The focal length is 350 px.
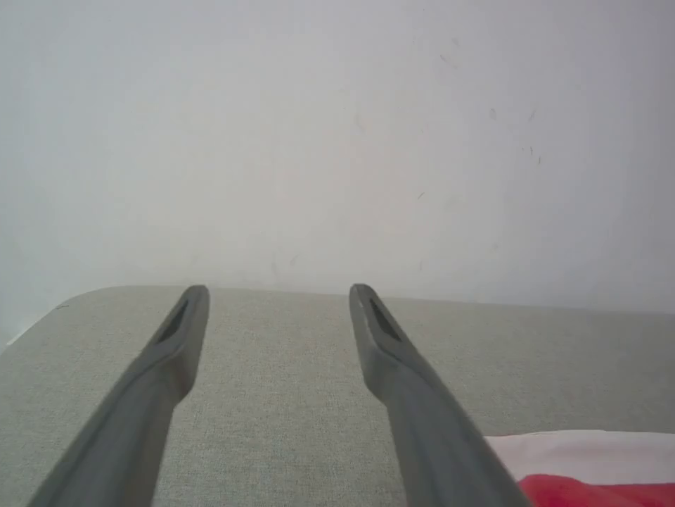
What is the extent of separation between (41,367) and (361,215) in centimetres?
47.1

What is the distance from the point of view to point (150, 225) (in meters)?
0.56

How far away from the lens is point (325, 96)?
1.664ft

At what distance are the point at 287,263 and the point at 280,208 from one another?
0.344ft

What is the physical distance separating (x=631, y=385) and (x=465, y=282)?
32.6 centimetres

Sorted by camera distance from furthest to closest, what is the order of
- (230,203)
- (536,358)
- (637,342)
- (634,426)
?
(230,203) → (637,342) → (536,358) → (634,426)

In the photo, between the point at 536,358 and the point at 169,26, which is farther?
the point at 169,26

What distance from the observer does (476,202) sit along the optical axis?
60.4 cm

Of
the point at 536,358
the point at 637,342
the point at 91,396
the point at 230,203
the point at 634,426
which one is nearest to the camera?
the point at 91,396

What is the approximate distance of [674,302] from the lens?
74.3cm

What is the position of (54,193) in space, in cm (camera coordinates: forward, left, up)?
(52.2, 47.6, 10.1)

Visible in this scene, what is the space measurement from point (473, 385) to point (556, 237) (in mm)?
437

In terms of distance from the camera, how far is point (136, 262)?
1.933 ft

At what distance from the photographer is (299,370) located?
32.4 centimetres

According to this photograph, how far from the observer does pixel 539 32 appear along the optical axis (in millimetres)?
501

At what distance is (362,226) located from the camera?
602 mm

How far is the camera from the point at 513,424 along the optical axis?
0.29 m

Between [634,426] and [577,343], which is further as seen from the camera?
[577,343]

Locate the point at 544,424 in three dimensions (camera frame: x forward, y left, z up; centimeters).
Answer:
(29.7, -16.4, -13.7)

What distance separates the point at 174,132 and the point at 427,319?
0.45 meters

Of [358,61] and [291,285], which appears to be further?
[291,285]

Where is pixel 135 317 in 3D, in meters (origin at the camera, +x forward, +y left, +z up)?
(0.386, 0.238, -0.077)

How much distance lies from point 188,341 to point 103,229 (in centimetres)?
60.9
